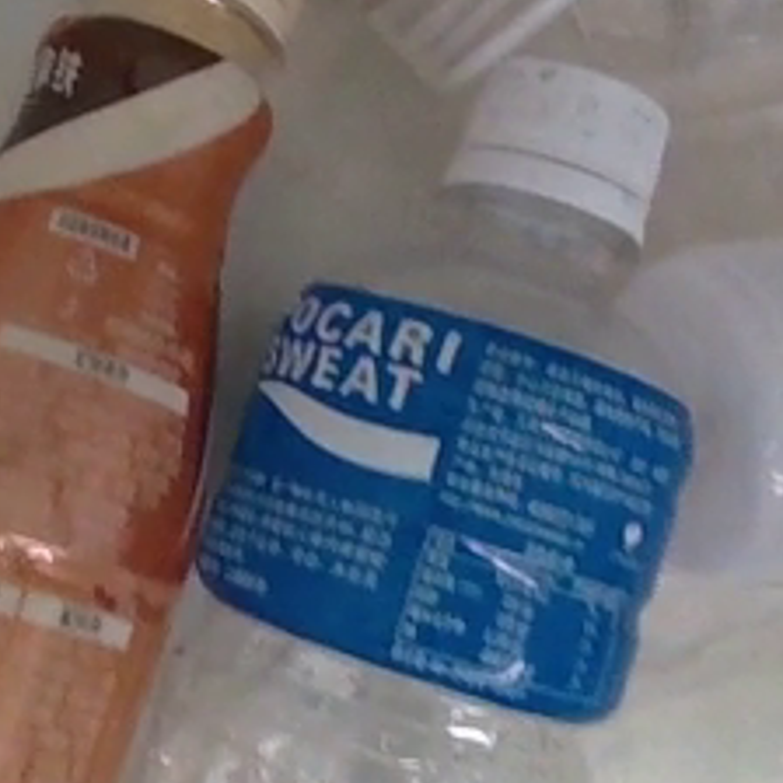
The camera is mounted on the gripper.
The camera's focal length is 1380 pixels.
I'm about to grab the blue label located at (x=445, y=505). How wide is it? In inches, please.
Approx. 2.3 in.
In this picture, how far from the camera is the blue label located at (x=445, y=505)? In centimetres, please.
Approx. 17.2 cm.
